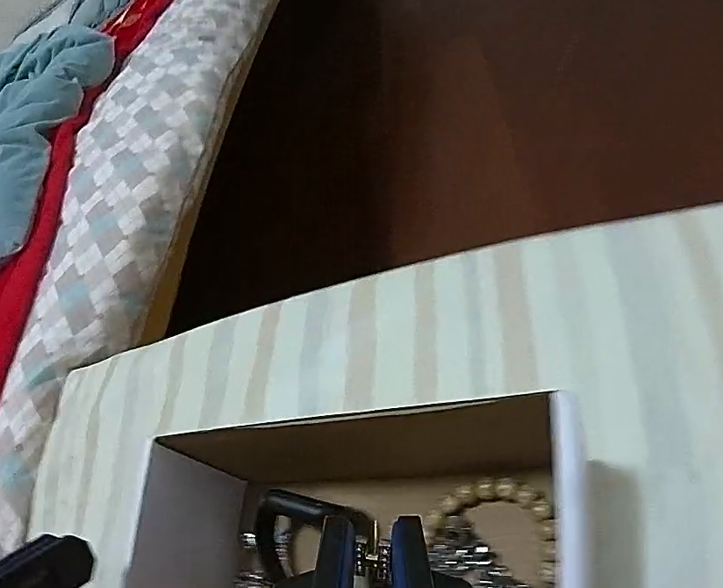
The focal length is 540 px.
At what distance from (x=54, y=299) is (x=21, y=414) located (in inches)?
5.03

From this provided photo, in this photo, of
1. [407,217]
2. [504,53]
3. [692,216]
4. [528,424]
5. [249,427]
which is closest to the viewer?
[528,424]

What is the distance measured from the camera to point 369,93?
1318 millimetres

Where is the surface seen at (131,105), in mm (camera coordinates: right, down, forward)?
(-311, -270, 666)

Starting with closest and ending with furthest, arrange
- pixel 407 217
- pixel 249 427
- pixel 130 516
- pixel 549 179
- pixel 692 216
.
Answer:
pixel 249 427 < pixel 692 216 < pixel 130 516 < pixel 549 179 < pixel 407 217

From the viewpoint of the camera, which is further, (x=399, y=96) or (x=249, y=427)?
(x=399, y=96)

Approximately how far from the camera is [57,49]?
74.8 cm

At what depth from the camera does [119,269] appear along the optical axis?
1.642 feet

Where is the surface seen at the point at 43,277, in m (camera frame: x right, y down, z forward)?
(-0.339, -0.031, 0.510)

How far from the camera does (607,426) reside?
0.205 m

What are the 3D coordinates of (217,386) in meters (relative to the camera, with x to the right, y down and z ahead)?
(-0.091, 0.056, 0.328)

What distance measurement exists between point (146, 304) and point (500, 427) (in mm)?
436

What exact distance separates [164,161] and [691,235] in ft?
1.773

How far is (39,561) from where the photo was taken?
5.66 inches

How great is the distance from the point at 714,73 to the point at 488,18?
632 millimetres

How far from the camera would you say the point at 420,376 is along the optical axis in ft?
0.861

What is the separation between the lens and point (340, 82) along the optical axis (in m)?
1.425

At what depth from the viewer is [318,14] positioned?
183.8cm

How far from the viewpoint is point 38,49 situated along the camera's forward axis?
0.767 meters

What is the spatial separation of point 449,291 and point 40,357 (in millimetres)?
374

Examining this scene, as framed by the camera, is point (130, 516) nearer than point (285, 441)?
No

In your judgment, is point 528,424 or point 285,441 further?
point 285,441

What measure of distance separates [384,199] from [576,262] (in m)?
0.824
